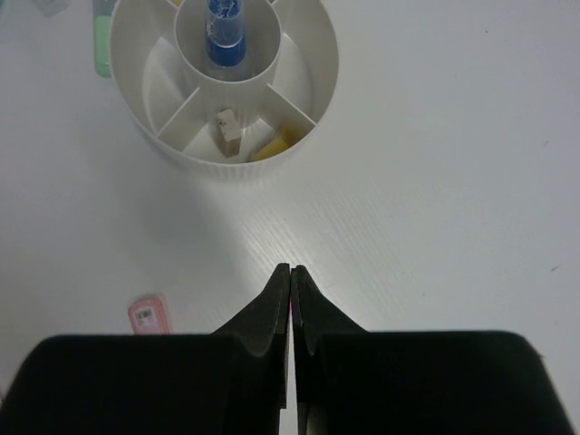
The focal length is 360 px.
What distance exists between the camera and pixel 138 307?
0.29 metres

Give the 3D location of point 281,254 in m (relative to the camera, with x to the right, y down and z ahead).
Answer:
(-0.014, 0.029, 0.320)

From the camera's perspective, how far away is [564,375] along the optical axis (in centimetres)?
36.5

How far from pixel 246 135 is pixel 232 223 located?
0.08 metres

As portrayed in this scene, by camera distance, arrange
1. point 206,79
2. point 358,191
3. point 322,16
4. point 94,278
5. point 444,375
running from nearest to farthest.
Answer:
1. point 444,375
2. point 206,79
3. point 322,16
4. point 94,278
5. point 358,191

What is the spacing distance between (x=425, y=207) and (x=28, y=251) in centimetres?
35.0

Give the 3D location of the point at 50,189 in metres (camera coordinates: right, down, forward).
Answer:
(-0.203, -0.026, 0.290)

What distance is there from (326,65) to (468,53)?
18.8cm

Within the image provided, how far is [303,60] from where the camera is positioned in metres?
0.33

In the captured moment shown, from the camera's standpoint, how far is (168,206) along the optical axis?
0.30 m

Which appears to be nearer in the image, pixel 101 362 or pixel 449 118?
pixel 101 362

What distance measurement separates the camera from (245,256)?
315 mm

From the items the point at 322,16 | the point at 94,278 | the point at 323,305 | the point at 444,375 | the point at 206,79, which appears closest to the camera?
the point at 444,375

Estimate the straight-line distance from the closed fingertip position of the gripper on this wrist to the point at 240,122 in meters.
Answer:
0.16

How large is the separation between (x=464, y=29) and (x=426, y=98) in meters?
0.09

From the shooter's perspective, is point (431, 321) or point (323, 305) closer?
point (323, 305)

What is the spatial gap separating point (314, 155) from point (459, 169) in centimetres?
14.8

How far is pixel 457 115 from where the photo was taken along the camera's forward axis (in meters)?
0.36

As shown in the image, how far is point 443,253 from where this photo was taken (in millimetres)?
348

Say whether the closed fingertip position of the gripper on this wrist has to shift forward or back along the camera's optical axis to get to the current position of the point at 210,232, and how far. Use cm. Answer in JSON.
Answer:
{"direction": "forward", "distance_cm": 16.1}

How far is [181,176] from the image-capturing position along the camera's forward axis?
30.8 centimetres

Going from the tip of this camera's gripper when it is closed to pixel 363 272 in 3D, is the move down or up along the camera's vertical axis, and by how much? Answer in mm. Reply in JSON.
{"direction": "down", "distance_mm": 25}

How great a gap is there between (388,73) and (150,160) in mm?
237

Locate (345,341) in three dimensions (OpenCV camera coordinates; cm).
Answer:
(0.5, 1.1, 3.4)

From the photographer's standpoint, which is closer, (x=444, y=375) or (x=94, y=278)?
(x=444, y=375)

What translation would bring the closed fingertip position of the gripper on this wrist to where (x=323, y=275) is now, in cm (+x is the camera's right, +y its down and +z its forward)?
(2.7, 2.7, 17.7)

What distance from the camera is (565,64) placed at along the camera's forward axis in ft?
1.25
